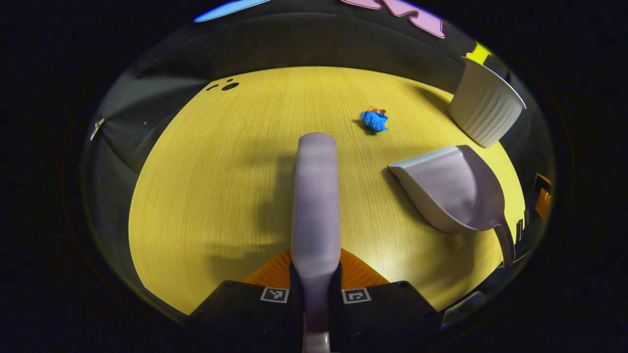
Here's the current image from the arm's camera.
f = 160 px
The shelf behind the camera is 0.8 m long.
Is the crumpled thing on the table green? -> No, it's mostly blue.
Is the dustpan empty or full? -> Empty.
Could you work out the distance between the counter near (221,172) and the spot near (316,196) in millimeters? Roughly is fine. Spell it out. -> One hundred thirty-seven millimetres
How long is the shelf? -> 0.8 m
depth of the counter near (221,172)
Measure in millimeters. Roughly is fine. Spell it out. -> One hundred seventy-four millimetres
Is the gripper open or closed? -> Closed around a handle.
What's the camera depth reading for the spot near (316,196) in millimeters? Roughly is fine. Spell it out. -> One hundred twelve millimetres
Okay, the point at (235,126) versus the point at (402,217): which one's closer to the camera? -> The point at (402,217)
